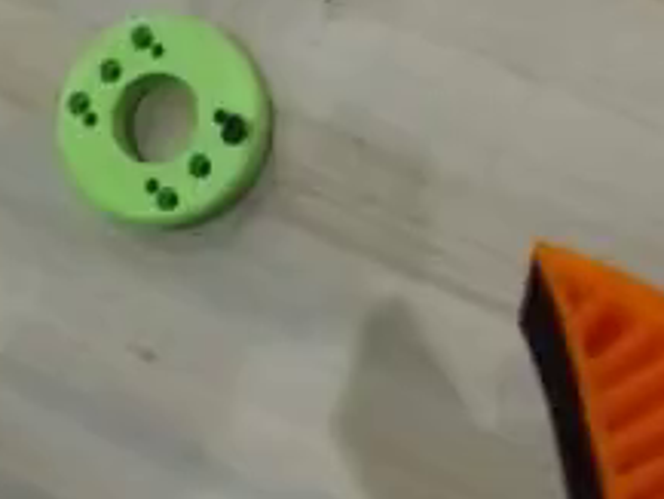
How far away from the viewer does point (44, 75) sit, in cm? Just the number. 49.1
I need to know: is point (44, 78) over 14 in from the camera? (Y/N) Y
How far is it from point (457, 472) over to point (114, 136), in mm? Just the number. 194
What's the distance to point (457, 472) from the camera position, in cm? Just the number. 44.7
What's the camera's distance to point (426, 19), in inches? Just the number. 18.2
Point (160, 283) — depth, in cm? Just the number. 47.4
